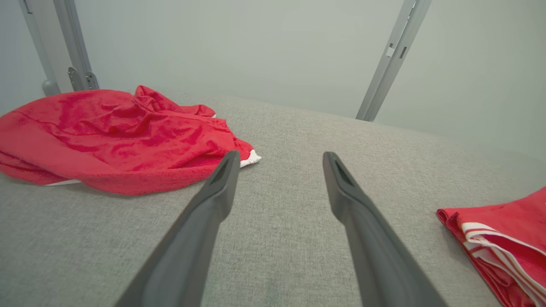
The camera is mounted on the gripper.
The spot at pixel (412, 164) and the spot at pixel (419, 90): which one is nearer to the camera? Answer in a sentence.
Of the spot at pixel (419, 90) and the spot at pixel (412, 164), the one nearer the lens is the spot at pixel (412, 164).
Is the camera more than 100 centimetres away from the spot at pixel (393, 109)?
No
How much distance separates the camera from the spot at pixel (283, 34)? Answer in a sentence.
From where the picture was taken, the spot at pixel (283, 34) is about 62.2 centimetres away.
Estimate the true distance between the spot at pixel (59, 44) and the spot at pixel (419, 90). Answer in a sentence.
The straight-line distance between the spot at pixel (59, 44) and the spot at pixel (419, 90) is 119.5 centimetres.
For this image, determine the depth of the spot at pixel (326, 57). Answer in a sentence.
The camera is separated from the spot at pixel (326, 57) by 65.2 centimetres.
is the spot at pixel (477, 243) closer than 13 centimetres to the camera
No
